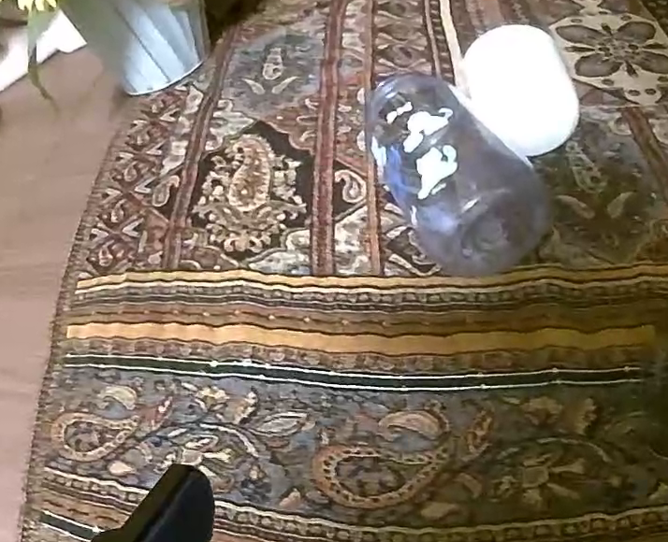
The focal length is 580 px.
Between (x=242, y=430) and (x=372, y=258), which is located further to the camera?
(x=372, y=258)

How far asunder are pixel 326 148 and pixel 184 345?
16.5cm

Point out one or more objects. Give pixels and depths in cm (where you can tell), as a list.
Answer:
- patterned cloth (415, 420): 26.7 cm
- clear bluish tumbler (456, 180)
- white cup (523, 88): 31.1 cm

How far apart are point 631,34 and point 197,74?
0.38m

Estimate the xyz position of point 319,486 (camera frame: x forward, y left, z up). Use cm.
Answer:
(26.0, 0.9, -10.2)

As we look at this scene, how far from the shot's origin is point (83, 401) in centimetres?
32.2

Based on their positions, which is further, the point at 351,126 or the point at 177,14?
the point at 177,14

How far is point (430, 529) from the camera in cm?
23.7

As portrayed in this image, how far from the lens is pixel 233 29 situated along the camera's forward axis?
0.53 metres

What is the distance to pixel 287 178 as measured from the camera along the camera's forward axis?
0.39m

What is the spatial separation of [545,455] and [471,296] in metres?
0.10

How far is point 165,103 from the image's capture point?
481mm

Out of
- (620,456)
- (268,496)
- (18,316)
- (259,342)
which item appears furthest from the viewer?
(18,316)

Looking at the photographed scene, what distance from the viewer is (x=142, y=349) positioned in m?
0.33

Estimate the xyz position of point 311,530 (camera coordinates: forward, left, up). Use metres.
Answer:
(0.248, 0.014, -0.119)

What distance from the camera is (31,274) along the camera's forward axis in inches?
15.85

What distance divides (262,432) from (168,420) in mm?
57

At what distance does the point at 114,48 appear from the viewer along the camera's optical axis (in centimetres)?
45.3
